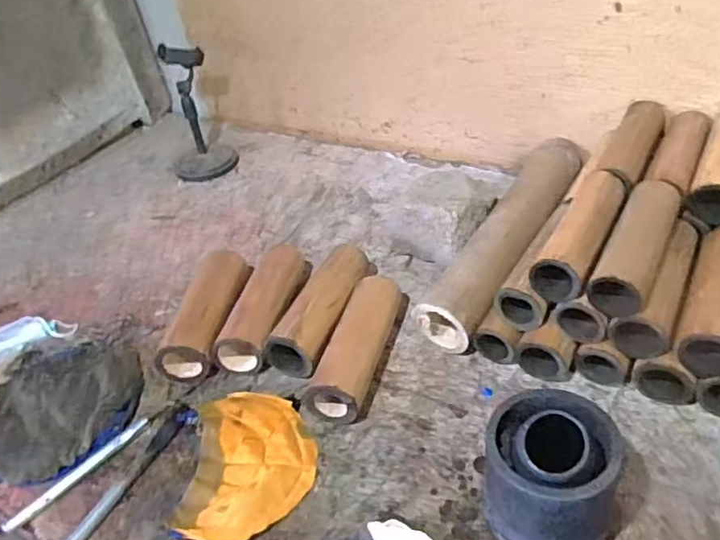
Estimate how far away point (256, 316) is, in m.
0.72
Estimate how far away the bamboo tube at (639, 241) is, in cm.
63.8
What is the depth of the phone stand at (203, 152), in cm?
104.8
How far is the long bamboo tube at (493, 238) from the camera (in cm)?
79.9
